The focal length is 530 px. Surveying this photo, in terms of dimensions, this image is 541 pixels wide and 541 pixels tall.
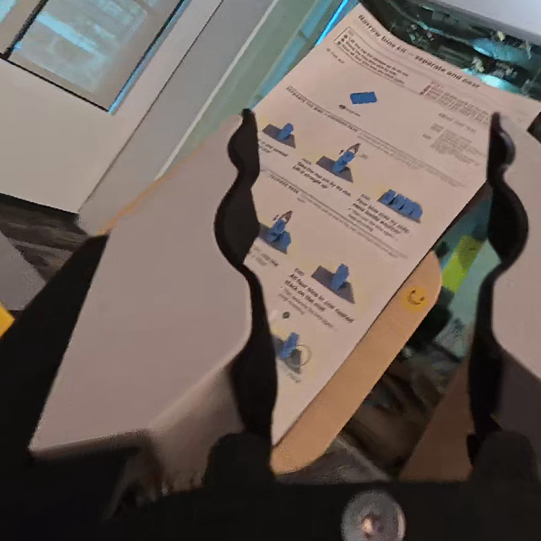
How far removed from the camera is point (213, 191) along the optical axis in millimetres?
104

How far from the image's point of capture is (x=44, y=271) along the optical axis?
2.972 meters

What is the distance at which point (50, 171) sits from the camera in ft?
11.802

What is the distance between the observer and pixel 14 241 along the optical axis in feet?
10.231

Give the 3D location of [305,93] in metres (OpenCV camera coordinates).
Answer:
(0.042, -0.217, 0.624)

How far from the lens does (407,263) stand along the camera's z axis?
492 millimetres

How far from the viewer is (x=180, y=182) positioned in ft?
0.354

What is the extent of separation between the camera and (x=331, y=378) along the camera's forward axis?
47.6 cm

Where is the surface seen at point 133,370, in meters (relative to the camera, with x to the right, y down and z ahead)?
(-0.016, 0.011, 0.078)

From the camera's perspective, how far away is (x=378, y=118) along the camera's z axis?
580mm

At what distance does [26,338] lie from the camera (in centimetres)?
8.5
